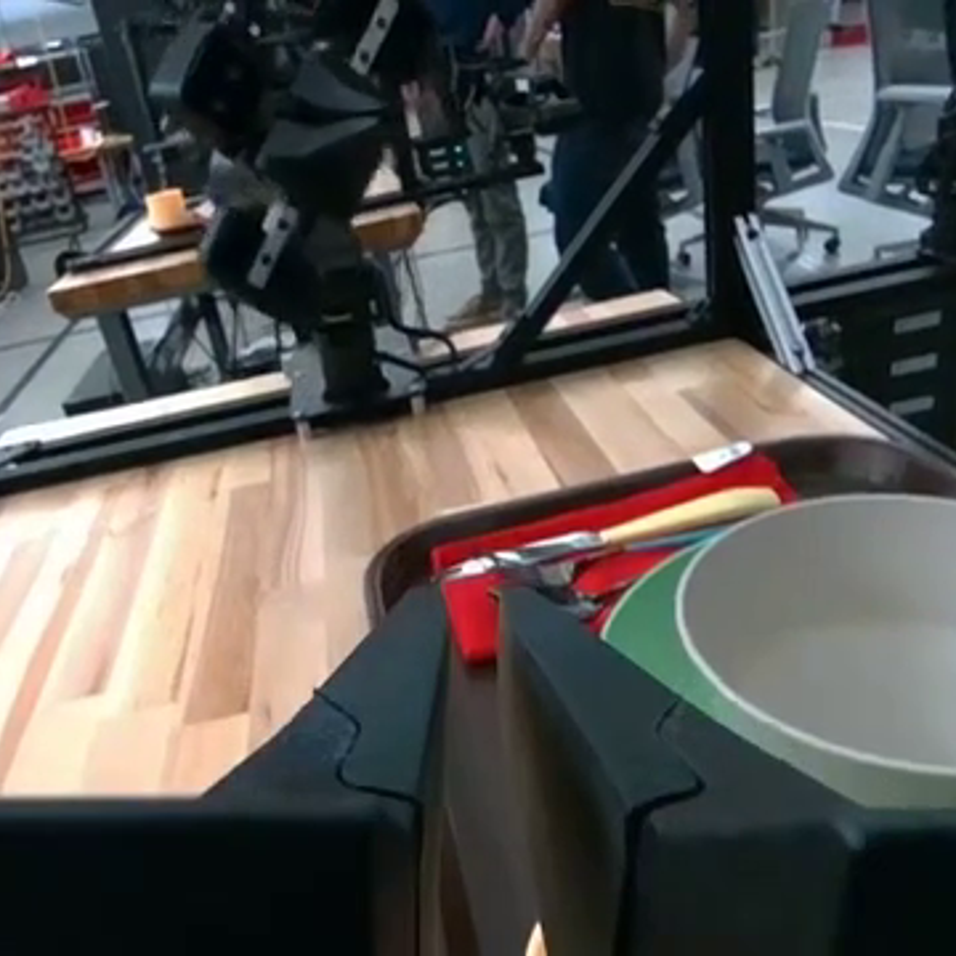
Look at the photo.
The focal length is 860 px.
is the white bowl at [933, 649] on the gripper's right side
yes
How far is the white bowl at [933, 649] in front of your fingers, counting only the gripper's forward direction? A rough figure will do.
Estimated 24 cm.
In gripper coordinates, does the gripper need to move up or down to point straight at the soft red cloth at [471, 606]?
You'd move down.
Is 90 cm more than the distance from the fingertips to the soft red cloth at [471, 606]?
yes
